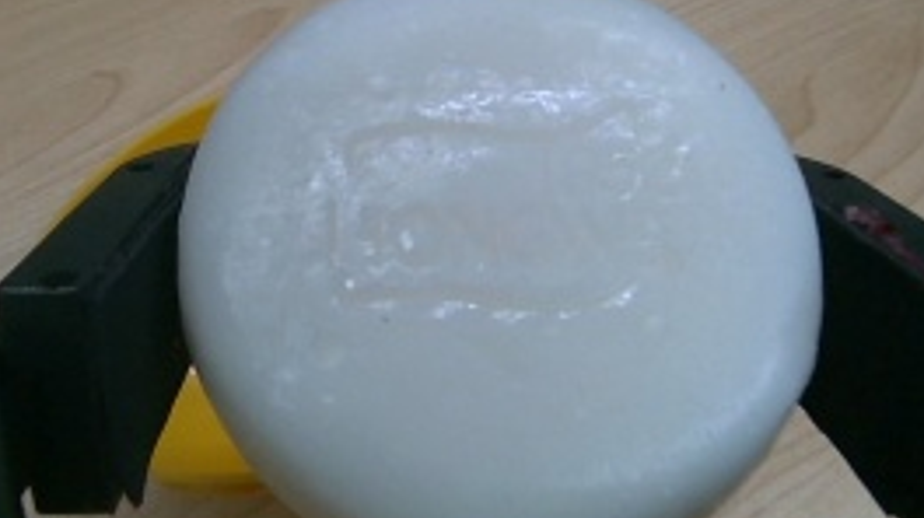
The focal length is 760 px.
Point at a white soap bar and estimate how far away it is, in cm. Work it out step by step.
Position in the image: (505, 264)
Endpoints: (183, 269), (817, 269)
Span in the image = 817 - 183 = 634 px
True span: about 6.1 cm
Depth = focal length * true span / span in the image = 760 * 6.1 / 634 = 7.3 cm
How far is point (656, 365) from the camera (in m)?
0.067
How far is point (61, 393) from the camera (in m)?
0.067
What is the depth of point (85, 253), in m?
0.071
